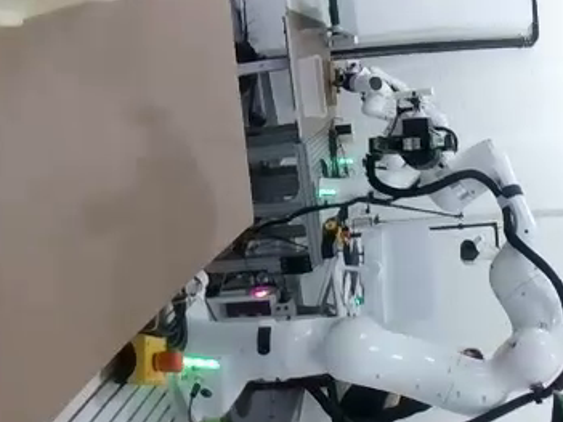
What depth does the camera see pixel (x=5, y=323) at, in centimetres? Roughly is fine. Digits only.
46

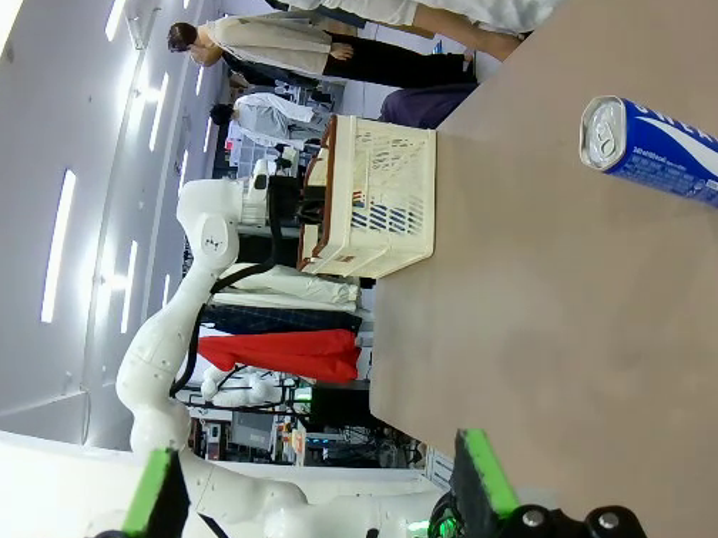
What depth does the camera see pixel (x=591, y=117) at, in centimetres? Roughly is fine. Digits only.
31

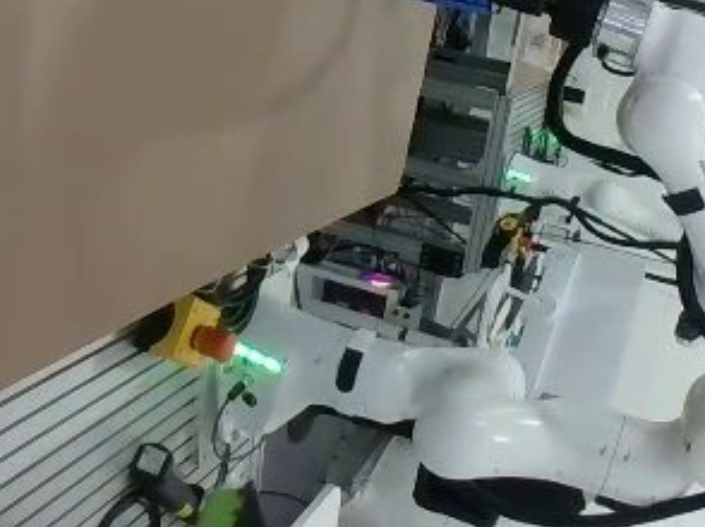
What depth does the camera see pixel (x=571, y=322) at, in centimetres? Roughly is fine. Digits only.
345

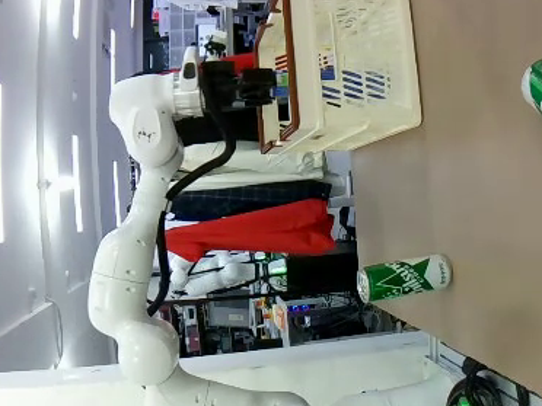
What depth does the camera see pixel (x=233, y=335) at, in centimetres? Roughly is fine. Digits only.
442

